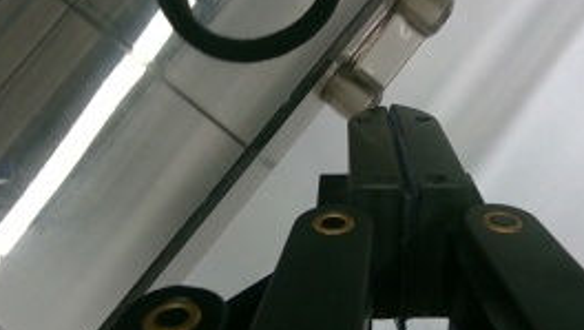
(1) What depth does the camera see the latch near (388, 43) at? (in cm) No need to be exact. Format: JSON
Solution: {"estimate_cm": 11}
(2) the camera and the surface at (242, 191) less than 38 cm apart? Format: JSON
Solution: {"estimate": true}
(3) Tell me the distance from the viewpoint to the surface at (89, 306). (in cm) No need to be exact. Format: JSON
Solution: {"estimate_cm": 19}
